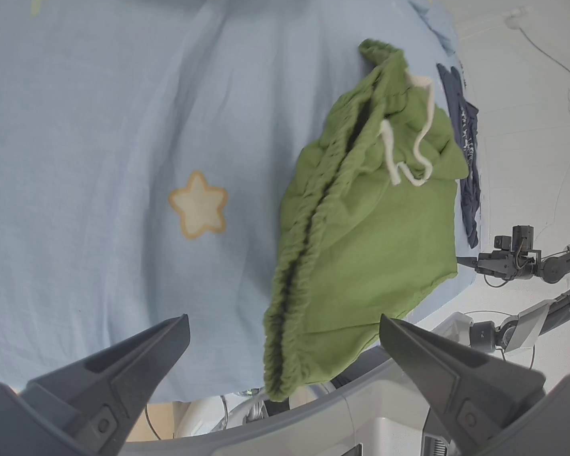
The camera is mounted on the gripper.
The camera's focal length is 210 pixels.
Operator: Guess how far pixel (x=179, y=227) is from the lens. (in m)
Robot: 0.109
Operator: Determine whether pixel (x=233, y=159) is positioned at a distance of less than 0.3 m from the camera. Answer yes or no.
Robot: Yes
Operator: Tell me how far into the scene pixel (x=231, y=378) sits, measured from the camera. (in m)
Robot: 0.124
Operator: What distance is pixel (x=208, y=193) from the camera at? (in m)
Robot: 0.118
Operator: If I'm looking through this camera, how far away is pixel (x=247, y=125)? (in m)
Robot: 0.130
